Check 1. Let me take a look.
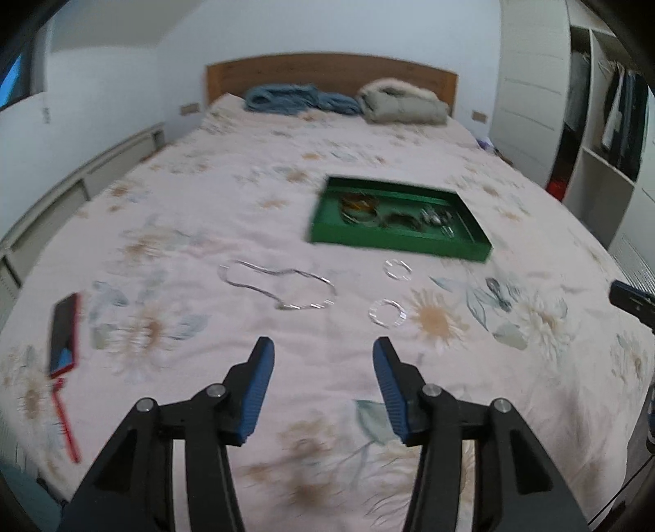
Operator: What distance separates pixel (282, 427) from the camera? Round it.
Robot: 8 inches
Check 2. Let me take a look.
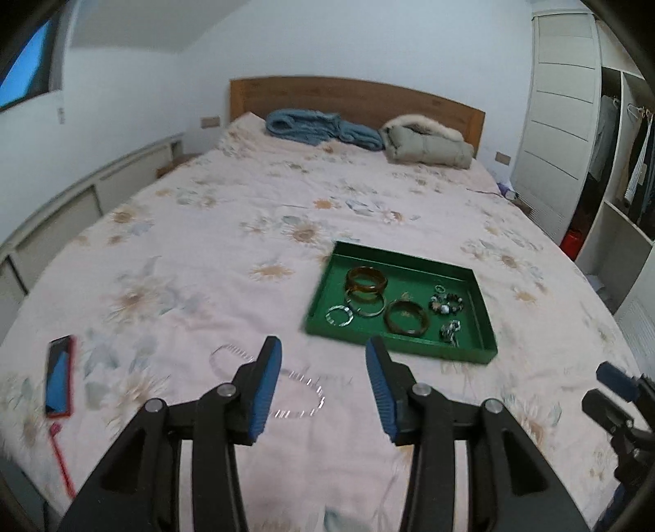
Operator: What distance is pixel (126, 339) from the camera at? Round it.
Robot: 12 inches
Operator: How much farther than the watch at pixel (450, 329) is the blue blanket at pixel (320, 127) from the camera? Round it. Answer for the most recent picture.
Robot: 35 inches
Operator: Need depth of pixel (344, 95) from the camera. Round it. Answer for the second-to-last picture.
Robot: 50 inches
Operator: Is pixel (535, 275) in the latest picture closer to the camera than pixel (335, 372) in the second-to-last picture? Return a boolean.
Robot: false
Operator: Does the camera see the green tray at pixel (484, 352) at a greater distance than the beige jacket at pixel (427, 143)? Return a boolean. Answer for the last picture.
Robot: false
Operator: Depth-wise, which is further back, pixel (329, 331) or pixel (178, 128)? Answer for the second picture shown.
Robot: pixel (178, 128)
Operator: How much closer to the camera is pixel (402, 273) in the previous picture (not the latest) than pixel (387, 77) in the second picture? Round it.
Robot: 37 inches
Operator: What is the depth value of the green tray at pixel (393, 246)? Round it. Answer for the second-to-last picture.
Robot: 15 inches
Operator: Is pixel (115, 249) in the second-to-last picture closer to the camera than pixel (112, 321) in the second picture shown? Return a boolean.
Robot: false
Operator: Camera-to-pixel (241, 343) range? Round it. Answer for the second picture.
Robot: 13 inches
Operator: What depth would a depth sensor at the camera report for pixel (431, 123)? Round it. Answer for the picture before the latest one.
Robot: 47 inches
